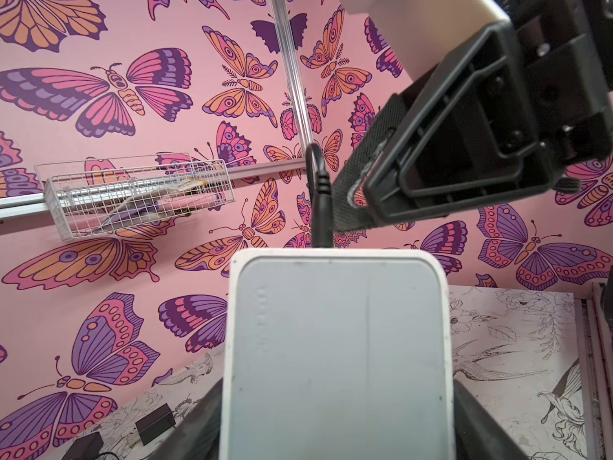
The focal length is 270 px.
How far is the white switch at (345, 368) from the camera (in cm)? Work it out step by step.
Physical size ≈ 7.1 cm
Endpoints: (224, 368), (452, 368)
Size in the image = 452 - 224 = 228 px
Depth = focal length · physical size / size in the image = 270 · 7.1 / 228 = 8.4 cm
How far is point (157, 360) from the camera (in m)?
0.614
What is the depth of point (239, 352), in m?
0.084
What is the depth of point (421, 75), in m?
0.148
